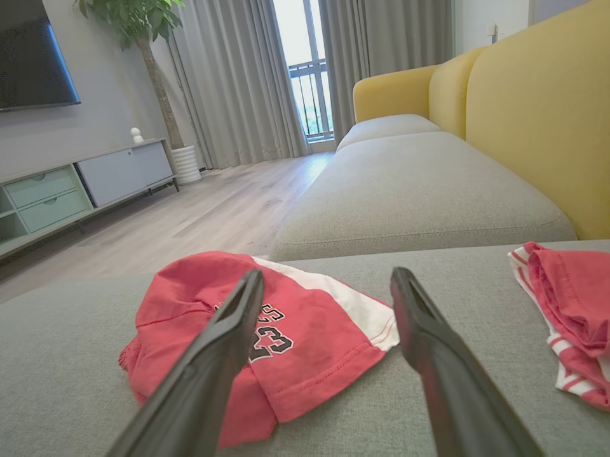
Input: Say whether the spot at (0, 57) is located less than 20 feet from the camera that shot this. Reply YES or NO.
Output: YES
Input: Which lies at the greater depth: the spot at (591, 388) or the spot at (570, 313)?
Output: spot at (570, 313)
Input: What's the camera depth reading for the spot at (413, 43) (feet)? Round it. Digits only.
Output: 10
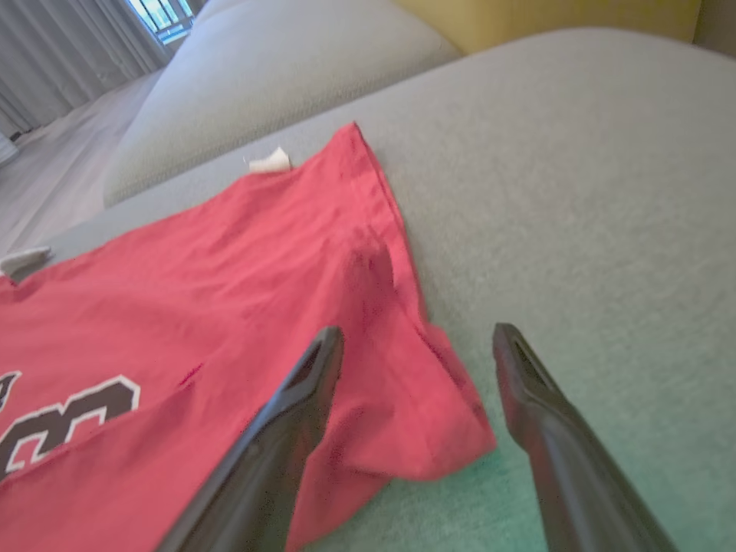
Input: Say whether the spot at (363, 510) is located less than 0.66 feet from the camera that shot this. Reply YES or NO.
Output: YES
Input: Which lies at the greater depth: the spot at (459, 112) or the spot at (719, 365)?
Output: spot at (459, 112)
Input: What's the camera depth reading for the spot at (56, 91) (feet)? Round it. Digits only.
Output: 10
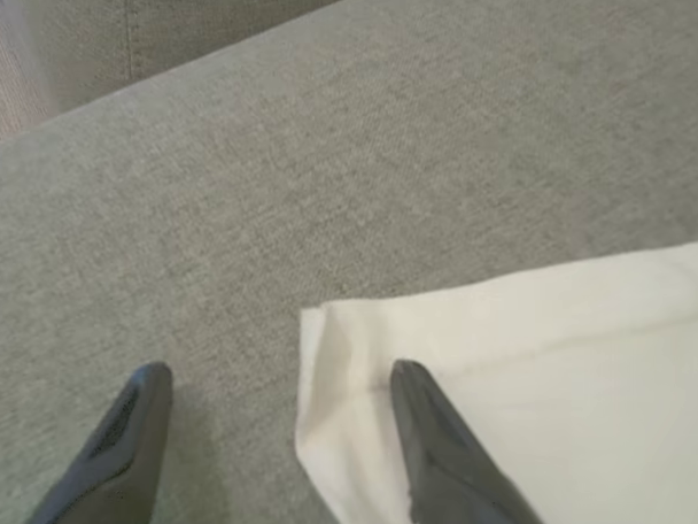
Input: Say whether the spot at (419, 238) is located less than 0.8 feet from the camera that shot this. Reply YES or NO.
Output: YES
Input: Which lies at the greater depth: the spot at (467, 382) or the spot at (511, 174)?
Output: spot at (511, 174)
